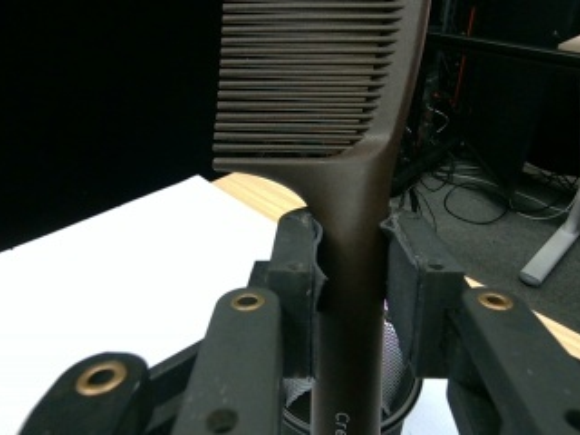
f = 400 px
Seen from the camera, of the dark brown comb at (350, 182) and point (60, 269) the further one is point (60, 269).
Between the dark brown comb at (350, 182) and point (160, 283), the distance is 364 millimeters.
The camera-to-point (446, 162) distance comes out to 1931 millimeters.
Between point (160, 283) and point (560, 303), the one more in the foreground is point (160, 283).
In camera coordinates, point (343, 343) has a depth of 94 millimeters.
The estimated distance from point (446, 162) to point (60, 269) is 1847 millimeters.
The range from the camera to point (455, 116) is 1847 millimeters.
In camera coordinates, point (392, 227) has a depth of 90 millimeters.
